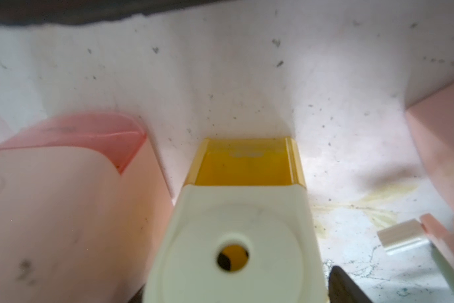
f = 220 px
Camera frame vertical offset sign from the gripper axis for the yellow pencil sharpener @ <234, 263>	Up.
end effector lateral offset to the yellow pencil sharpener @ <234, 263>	Left: 0.4 cm.
